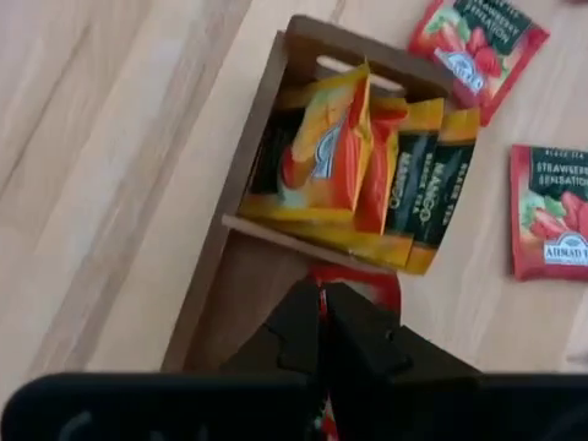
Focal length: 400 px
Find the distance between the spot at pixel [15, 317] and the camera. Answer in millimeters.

188 mm.

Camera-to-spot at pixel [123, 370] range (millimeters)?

193 mm.

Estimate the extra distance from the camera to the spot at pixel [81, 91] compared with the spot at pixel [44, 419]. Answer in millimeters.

163 mm.

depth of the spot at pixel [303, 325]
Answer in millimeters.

75 mm.

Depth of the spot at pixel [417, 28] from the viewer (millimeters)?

217 mm.

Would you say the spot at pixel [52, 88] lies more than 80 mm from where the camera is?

Yes.

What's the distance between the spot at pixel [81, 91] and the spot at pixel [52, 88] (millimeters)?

15 mm.

